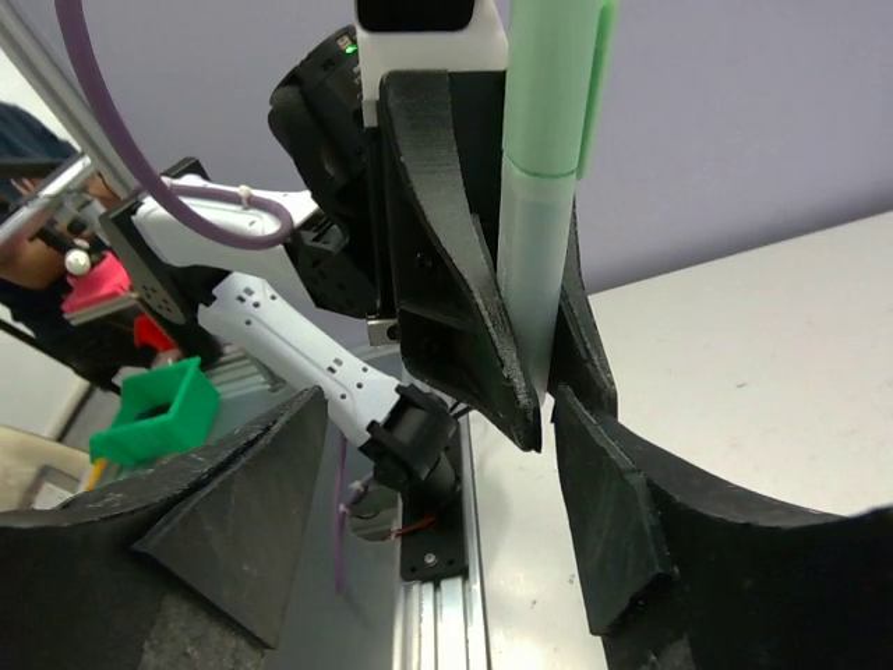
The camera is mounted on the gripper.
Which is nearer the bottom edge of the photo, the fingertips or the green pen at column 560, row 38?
The fingertips are closer to the bottom edge than the green pen at column 560, row 38.

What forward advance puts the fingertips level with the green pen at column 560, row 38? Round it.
Still 3 cm.

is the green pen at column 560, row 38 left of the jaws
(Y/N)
N

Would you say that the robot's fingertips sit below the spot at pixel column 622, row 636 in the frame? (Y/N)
N.

